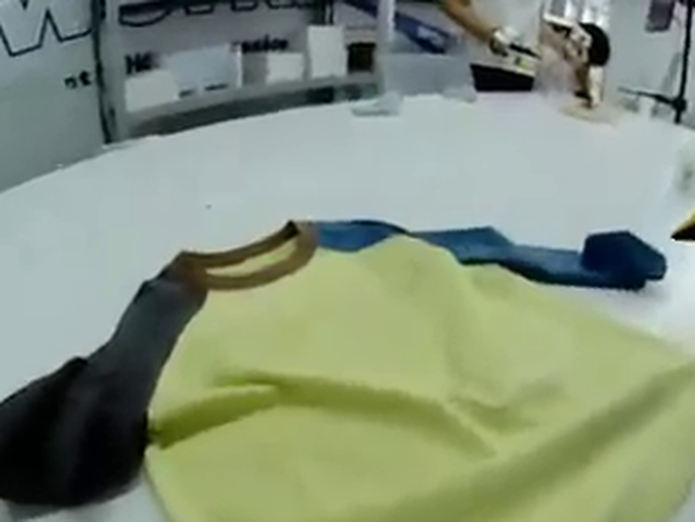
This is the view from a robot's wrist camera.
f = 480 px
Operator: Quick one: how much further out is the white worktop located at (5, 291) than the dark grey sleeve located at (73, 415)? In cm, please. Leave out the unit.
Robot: 21.1
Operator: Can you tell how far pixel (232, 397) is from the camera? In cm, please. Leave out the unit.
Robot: 27.4
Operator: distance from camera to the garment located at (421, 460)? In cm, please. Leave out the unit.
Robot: 23.4
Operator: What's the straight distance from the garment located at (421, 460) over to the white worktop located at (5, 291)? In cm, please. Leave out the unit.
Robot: 48.7
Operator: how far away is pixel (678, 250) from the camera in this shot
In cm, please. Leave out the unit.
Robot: 48.5
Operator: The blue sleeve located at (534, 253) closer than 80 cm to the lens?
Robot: Yep.
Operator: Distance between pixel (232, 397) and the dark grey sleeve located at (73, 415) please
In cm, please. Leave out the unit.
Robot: 10.0
